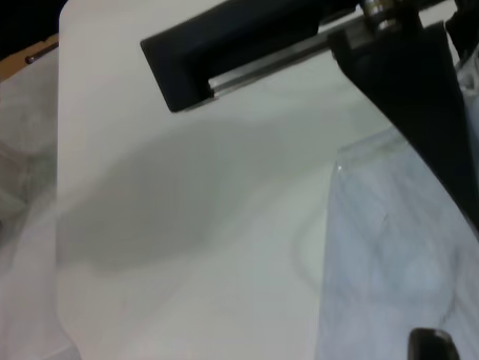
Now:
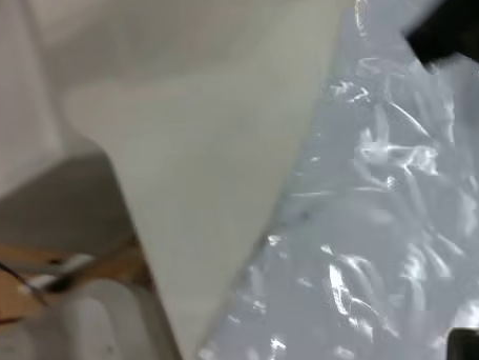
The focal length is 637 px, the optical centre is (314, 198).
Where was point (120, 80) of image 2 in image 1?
[121, 252]
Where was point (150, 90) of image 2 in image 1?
[149, 266]
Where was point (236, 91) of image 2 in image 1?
[242, 278]
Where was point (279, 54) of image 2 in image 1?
[300, 238]
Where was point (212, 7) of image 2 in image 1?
[236, 178]
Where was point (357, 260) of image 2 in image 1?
out of view
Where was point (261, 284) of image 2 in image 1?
out of view
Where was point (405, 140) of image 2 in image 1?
out of view
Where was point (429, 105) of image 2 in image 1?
out of view
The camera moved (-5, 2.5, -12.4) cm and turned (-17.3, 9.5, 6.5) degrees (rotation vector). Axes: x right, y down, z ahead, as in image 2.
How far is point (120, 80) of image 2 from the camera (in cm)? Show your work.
In image 1: (121, 252)
Lens distortion: small
Corrected for the turn = (121, 252) rotated by (17.3, -9.5, -6.5) degrees = (-9, 84)
Parallax in x = -9 - 120 = -129 px
Pixels from centre = -9 - 314 = -323 px
Depth = (focal length * move right - pixels from centre * move ahead) / parallax = (637 * (-5) - (-323) * (-12.4)) / (-129) = (-3185 - 4005.2) / (-129) = -7190.2 / (-129) = 55.7 cm
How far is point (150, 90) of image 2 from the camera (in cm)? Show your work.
In image 1: (149, 266)
Lens distortion: small
Corrected for the turn = (149, 266) rotated by (17.3, -9.5, -6.5) degrees = (26, 96)
Parallax in x = 26 - 150 = -124 px
Pixels from centre = 26 - 314 = -288 px
Depth = (focal length * move right - pixels from centre * move ahead) / parallax = (637 * (-5) - (-288) * (-12.4)) / (-124) = (-3185 - 3571.2) / (-124) = -6756.2 / (-124) = 54.5 cm
